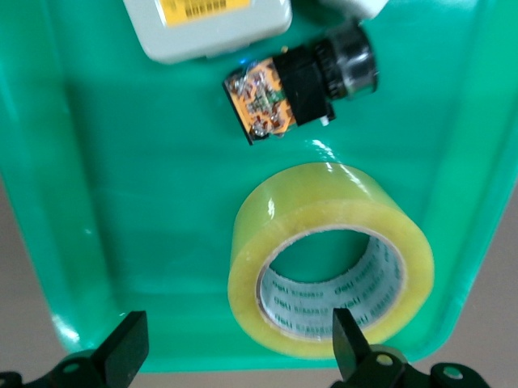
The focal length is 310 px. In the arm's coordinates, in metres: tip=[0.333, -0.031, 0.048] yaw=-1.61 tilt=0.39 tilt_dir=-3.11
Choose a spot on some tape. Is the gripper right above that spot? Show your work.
Tape: at (324, 195)
Where the gripper would land: (242, 306)
Error right in the picture ≈ 0.043 m
Error up in the picture ≈ 0.061 m
Picture right, in the arm's axes = (cos(yaw), sin(yaw)) = (cos(-1.61), sin(-1.61)) = (-0.039, -0.999)
Picture up, in the arm's axes = (-sin(yaw), cos(yaw)) = (0.999, -0.039)
Move = error right × picture right + error up × picture up = 0.043 × (-0.039, -0.999) + 0.061 × (0.999, -0.039) = (0.059, -0.045) m
Goal = tip + move = (0.333, -0.031) + (0.059, -0.045) = (0.392, -0.076) m
Length of the move = √(0.059² + (-0.045)²) = 0.074 m
Lined up (within 0.02 m)? 0.074 ≥ 0.02, so no
